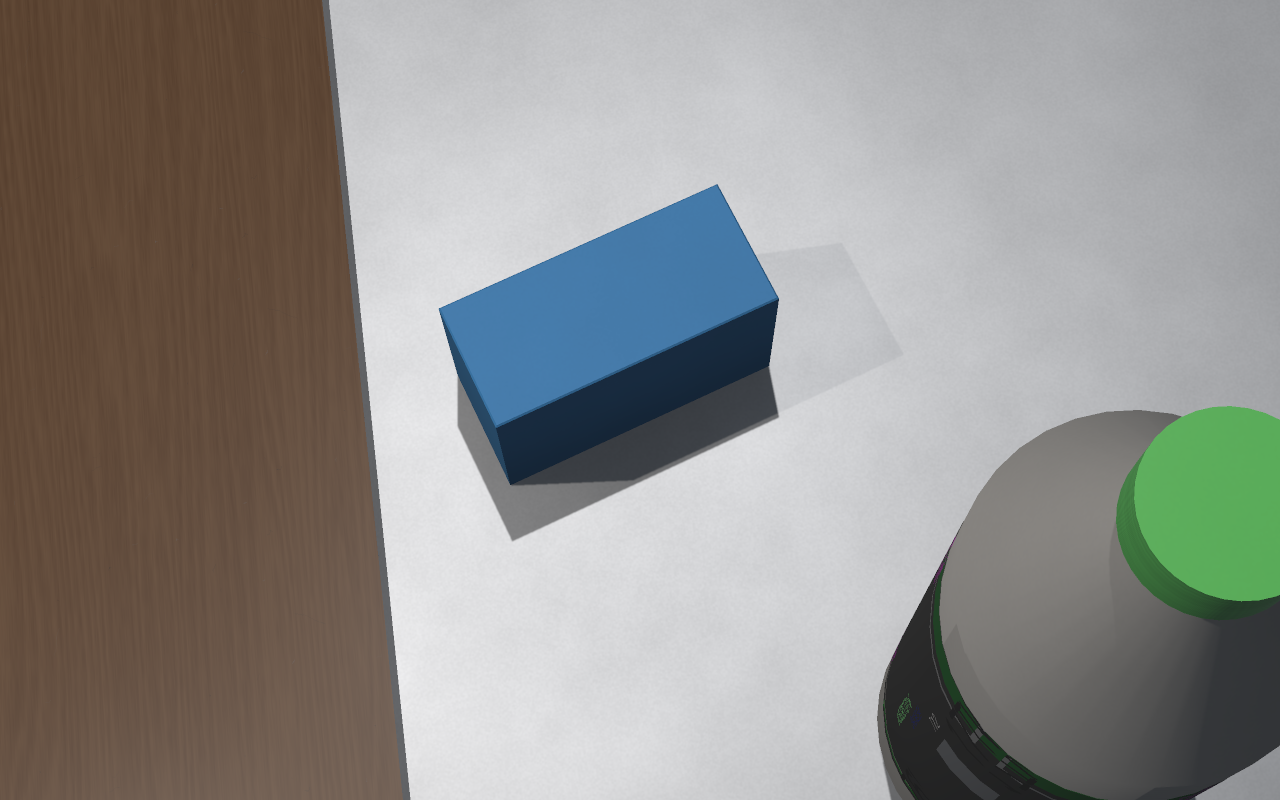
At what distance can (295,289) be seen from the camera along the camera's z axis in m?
1.192

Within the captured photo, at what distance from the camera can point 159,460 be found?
3.807ft

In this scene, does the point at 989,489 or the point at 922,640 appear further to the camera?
the point at 922,640

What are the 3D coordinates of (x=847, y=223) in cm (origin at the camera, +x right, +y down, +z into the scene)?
(5.3, -4.5, 53.6)

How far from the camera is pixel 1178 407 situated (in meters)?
0.519

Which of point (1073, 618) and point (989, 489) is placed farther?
point (989, 489)

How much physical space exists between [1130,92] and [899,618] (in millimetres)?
155

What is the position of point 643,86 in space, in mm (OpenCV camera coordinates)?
(1, -83, 549)

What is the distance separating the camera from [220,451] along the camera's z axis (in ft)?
3.811

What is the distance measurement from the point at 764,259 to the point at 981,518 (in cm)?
17.9

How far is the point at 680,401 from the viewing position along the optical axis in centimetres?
51.6

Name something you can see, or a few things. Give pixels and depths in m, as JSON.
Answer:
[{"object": "block", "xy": [613, 333], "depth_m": 0.476}]

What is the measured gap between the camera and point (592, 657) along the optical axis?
0.501 meters

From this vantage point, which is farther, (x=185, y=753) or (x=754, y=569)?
(x=185, y=753)

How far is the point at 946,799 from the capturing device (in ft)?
1.463

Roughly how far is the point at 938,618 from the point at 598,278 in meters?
0.134

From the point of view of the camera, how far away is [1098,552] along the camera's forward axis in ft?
1.090

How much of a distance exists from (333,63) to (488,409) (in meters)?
0.131
